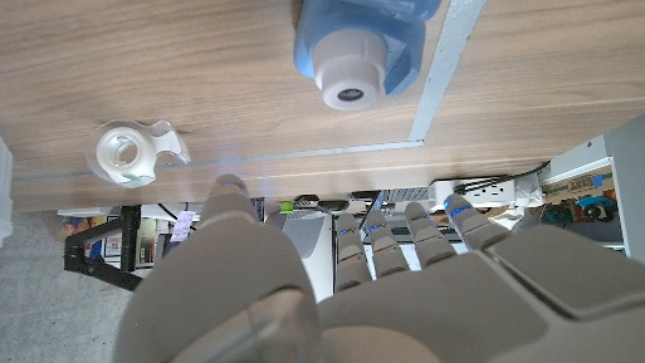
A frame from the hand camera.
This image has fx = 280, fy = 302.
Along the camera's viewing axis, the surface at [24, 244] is 0.978 meters out.
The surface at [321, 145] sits 0.340 meters from the camera.
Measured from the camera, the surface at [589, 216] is 1.564 meters away.
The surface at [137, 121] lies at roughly 0.274 meters from the camera.
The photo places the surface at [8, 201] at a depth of 0.316 meters.
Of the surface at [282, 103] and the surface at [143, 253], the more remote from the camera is the surface at [143, 253].
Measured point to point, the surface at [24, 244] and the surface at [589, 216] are 2.642 meters apart.
